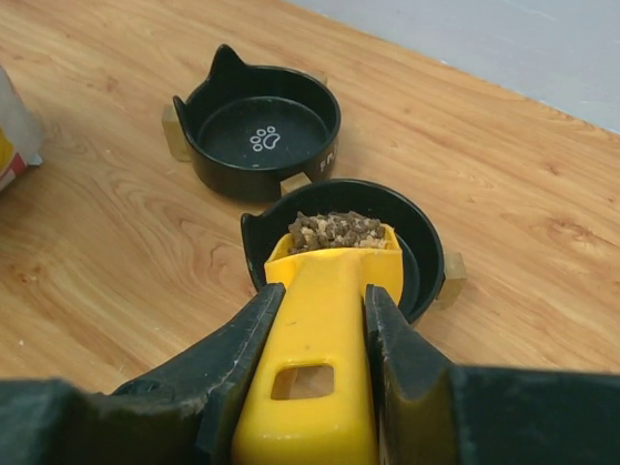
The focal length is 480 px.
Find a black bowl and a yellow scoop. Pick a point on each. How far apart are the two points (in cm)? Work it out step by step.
Black bowl: at (261, 112), depth ≈ 42.8 cm
Yellow scoop: at (304, 448), depth ≈ 6.9 cm
Difference across the image ≈ 15.8 cm
Depth difference = 42.8 - 6.9 = 35.9 cm
Distance = √(difference across the image² + depth difference²) = √(15.8² + 35.9²) = 39.2 cm
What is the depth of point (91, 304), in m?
0.337
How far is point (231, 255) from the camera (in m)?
0.367
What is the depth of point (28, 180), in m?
0.402
